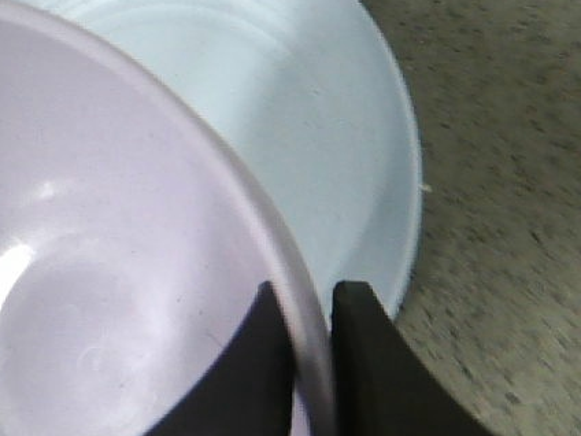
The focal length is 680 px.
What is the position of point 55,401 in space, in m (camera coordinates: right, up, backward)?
(-0.051, -0.040, -0.155)

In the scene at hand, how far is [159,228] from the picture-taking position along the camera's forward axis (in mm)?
147

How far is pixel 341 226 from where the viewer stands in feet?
0.85

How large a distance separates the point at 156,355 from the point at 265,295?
51 millimetres

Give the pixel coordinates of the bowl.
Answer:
(32, 268)

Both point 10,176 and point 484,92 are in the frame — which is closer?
point 10,176

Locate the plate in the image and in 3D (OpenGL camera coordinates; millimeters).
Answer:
[278, 102], at (-5, 47, -270)

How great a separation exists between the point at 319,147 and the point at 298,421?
16.5cm

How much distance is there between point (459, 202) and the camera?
0.857 ft

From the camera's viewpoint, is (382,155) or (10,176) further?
(382,155)

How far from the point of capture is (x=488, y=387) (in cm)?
25.0

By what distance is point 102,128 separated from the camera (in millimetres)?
142

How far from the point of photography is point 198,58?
27.7 centimetres

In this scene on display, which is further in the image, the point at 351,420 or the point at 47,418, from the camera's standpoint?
the point at 47,418

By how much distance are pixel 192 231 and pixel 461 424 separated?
0.262 feet

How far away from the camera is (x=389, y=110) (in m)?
0.25

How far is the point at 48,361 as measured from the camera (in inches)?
6.15

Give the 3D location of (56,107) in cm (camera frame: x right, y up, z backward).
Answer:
(-4.9, 2.3, -14.2)

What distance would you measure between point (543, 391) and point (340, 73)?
13.9 centimetres
